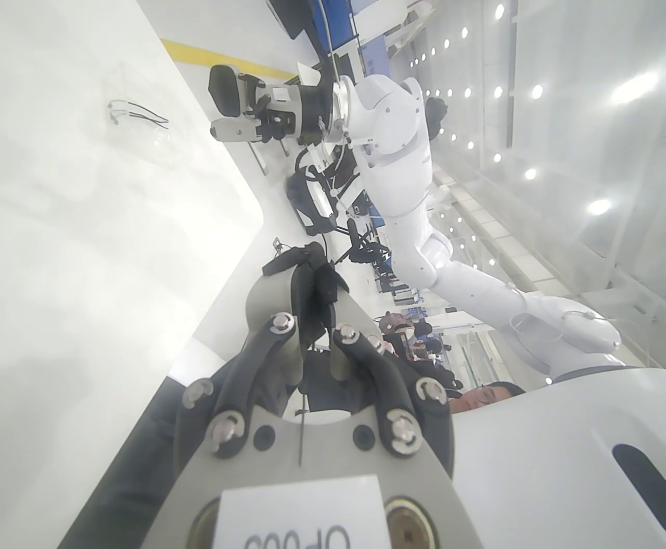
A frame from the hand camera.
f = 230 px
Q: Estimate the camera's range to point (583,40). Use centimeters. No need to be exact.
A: 313 cm
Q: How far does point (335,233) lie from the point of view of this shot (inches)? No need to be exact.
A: 134 in
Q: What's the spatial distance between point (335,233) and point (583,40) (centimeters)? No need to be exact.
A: 422 cm
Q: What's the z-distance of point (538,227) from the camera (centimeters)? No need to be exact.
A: 442 cm
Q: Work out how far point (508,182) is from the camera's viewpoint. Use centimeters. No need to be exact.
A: 478 cm
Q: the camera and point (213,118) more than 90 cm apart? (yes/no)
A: Yes
